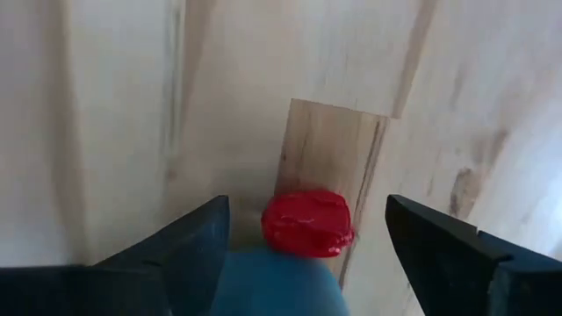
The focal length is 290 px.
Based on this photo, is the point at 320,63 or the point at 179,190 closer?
the point at 320,63

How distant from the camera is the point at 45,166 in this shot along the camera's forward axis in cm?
12.7

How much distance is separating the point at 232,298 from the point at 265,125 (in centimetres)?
6.4

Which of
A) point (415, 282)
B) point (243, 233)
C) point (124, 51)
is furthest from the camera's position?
point (243, 233)

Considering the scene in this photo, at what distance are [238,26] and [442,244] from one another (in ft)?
0.315

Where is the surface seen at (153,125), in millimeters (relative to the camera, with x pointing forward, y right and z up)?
(118, -55, 14)

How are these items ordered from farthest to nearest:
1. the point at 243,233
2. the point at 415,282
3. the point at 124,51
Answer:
the point at 243,233 → the point at 124,51 → the point at 415,282

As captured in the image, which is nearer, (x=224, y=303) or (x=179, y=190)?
(x=224, y=303)

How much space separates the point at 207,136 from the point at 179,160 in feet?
0.056

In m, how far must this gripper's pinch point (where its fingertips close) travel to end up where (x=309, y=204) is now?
0.006

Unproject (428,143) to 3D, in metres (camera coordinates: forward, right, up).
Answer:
(0.115, 0.058, 0.006)

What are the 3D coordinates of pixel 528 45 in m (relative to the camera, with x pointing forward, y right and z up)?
(0.100, 0.086, 0.040)

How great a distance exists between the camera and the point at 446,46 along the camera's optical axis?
0.334ft

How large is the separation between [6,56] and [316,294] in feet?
0.492

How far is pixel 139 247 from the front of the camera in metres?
0.065

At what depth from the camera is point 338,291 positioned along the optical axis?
0.375 feet

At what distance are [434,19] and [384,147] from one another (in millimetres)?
49

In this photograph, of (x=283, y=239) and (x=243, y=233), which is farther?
(x=243, y=233)

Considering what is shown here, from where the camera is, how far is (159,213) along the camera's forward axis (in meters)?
0.133

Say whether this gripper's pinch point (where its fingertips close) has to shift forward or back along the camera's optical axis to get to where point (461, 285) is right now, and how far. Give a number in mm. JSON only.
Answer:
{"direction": "back", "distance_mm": 41}

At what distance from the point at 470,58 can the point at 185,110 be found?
0.110 meters

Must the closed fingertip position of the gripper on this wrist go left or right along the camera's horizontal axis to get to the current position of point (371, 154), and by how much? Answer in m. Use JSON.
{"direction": "right", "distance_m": 0.025}

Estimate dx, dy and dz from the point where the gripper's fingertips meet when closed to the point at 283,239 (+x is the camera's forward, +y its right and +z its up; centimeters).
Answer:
(0.5, -1.1, -1.4)

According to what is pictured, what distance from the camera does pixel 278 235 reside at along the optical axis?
0.114m

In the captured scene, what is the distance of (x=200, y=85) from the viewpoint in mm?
111

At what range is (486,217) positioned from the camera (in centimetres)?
12.5

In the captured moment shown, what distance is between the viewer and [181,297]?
6.6 centimetres
